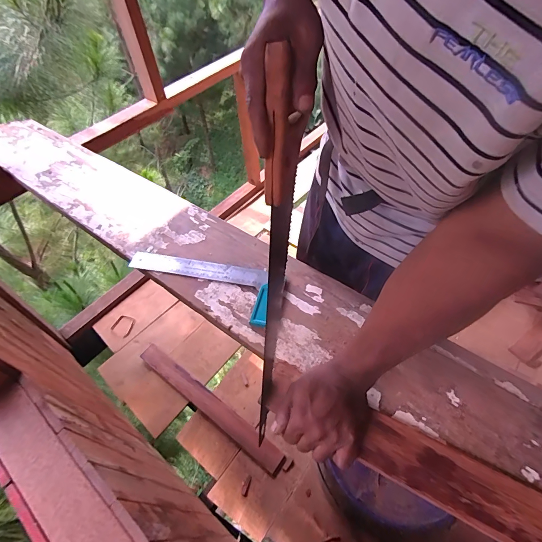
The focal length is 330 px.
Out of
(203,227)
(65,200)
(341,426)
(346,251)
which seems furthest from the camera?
(65,200)

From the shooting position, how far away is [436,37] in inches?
6.37

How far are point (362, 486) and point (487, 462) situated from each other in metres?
0.313

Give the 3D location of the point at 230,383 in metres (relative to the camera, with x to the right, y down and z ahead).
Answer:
(-0.140, 0.392, 1.141)

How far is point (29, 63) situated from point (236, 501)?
1835 mm

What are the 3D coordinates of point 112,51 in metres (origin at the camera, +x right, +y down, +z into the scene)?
(-1.047, -1.445, 2.164)

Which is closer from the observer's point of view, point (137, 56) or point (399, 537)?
point (399, 537)

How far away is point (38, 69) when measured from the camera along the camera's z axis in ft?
4.636

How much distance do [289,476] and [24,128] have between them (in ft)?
4.253

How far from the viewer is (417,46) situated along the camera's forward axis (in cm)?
17.2

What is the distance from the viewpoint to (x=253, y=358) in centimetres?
117.3

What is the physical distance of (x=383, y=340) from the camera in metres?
0.351

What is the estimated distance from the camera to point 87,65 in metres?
2.036

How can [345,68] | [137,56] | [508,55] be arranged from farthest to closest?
[137,56], [345,68], [508,55]

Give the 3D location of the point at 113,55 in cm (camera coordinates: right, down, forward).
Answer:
(-104.6, -142.4, 217.2)

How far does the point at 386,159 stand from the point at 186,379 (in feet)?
3.467

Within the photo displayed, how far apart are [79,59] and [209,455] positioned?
7.531 ft

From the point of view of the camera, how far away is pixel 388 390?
458mm

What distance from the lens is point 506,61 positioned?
0.482 feet

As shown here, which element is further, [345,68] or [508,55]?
[345,68]

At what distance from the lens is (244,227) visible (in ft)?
5.220

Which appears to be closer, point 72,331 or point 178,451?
point 72,331

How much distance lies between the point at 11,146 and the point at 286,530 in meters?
1.291
